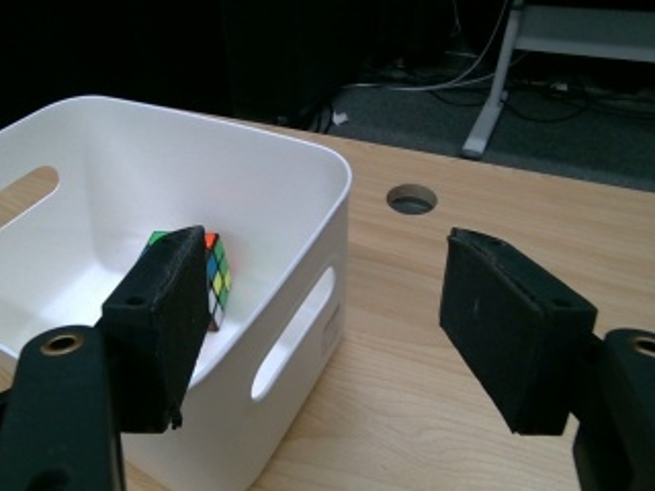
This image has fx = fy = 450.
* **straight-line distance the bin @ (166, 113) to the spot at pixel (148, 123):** 0.9 inches
